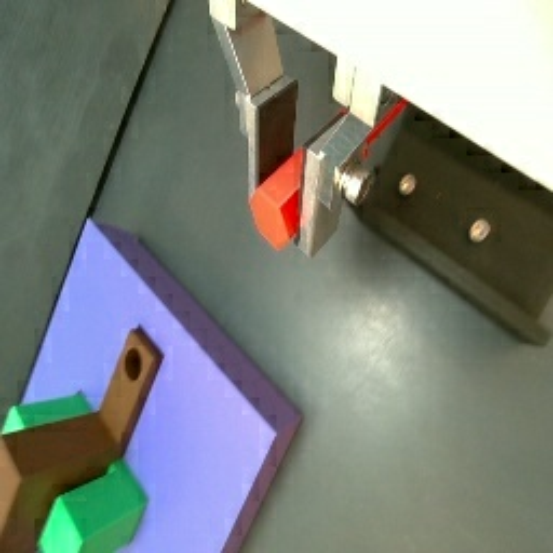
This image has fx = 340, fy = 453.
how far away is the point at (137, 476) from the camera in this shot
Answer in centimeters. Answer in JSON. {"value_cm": 26.1}
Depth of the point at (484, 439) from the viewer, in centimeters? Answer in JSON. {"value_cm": 21.1}
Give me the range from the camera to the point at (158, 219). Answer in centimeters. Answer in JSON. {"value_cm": 34.5}
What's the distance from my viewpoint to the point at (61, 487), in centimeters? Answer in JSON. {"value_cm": 22.5}
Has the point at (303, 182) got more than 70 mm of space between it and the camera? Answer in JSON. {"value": true}
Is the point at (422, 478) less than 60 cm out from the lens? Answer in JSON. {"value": true}
